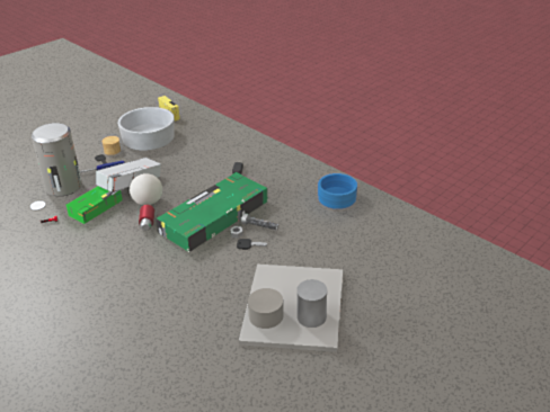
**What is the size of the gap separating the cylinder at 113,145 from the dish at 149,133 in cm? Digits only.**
1

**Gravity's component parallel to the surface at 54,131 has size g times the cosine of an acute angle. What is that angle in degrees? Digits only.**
89

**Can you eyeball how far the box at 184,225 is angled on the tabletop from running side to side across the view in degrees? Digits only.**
47

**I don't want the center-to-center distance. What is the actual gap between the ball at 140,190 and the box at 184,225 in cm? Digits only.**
6

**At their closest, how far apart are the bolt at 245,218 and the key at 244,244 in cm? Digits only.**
3

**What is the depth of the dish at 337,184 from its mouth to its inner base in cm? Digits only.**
3

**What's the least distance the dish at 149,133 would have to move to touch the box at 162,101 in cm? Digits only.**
2

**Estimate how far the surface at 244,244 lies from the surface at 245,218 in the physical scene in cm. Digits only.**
6

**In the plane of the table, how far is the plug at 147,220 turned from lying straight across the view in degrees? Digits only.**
84

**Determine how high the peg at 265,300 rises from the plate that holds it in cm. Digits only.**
3

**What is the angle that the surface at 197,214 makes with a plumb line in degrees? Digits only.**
90

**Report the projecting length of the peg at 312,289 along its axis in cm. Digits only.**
5

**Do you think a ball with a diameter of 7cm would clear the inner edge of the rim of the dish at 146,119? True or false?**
True

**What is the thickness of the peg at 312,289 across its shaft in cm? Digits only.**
4

